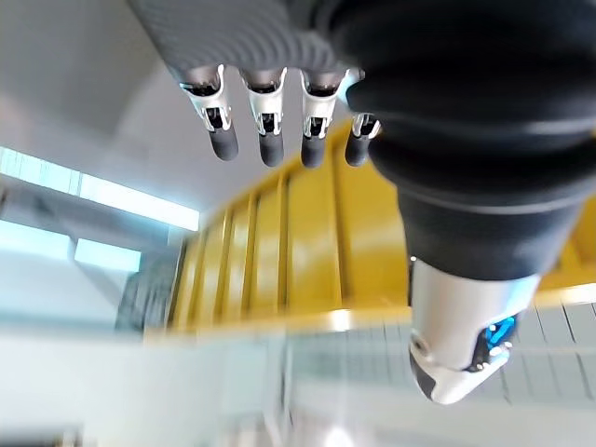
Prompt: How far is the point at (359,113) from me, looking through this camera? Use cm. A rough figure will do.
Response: 7 cm

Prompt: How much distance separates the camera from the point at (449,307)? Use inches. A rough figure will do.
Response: 4 in

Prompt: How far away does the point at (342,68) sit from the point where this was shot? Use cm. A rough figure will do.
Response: 9 cm

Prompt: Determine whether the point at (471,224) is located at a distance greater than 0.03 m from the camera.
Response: Yes

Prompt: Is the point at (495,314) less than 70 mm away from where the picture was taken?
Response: No

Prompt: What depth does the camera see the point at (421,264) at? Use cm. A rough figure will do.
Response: 10 cm

